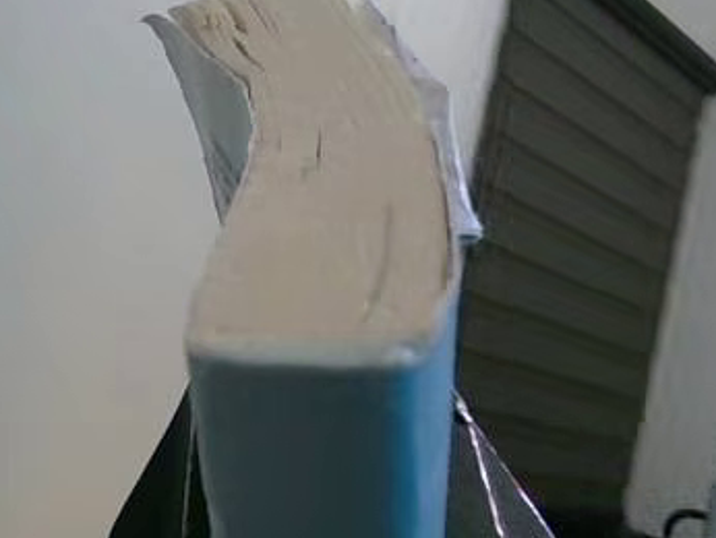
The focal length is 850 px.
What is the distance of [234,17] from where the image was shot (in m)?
0.101

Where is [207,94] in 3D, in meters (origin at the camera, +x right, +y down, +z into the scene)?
(-0.018, -0.021, 0.101)

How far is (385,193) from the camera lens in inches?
2.71

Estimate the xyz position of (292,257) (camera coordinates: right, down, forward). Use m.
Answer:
(-0.005, -0.001, 0.063)

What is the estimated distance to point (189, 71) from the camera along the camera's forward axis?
10.4 centimetres

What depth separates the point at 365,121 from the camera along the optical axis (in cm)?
7.8

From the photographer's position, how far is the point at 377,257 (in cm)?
6.3

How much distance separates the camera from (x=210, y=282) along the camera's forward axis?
0.062m

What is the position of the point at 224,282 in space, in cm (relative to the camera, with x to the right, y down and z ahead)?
(-1.0, 0.1, 6.2)

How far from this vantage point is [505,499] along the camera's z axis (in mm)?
78

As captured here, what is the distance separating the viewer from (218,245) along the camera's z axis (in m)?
0.065

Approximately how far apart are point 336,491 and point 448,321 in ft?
0.046

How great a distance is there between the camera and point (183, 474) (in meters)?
0.076
